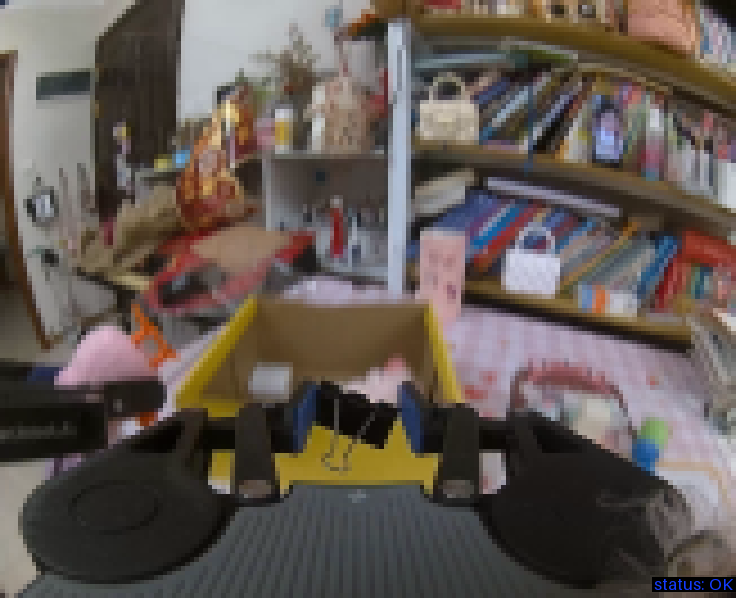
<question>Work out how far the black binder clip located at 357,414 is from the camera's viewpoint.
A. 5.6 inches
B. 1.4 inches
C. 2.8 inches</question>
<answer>A.</answer>
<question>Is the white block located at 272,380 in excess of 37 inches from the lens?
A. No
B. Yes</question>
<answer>A.</answer>
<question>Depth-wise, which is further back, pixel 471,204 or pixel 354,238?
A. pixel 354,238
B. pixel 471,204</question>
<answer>A.</answer>
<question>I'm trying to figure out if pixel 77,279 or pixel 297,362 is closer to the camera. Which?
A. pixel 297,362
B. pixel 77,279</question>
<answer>A.</answer>
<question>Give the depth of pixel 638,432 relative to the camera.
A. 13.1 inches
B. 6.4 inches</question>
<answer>A.</answer>
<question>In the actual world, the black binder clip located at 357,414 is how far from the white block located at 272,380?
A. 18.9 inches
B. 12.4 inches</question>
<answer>B.</answer>
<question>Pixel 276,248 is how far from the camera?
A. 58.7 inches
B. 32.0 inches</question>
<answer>B.</answer>
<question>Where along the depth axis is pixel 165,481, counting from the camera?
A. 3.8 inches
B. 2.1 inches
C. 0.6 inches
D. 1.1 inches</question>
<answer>B.</answer>
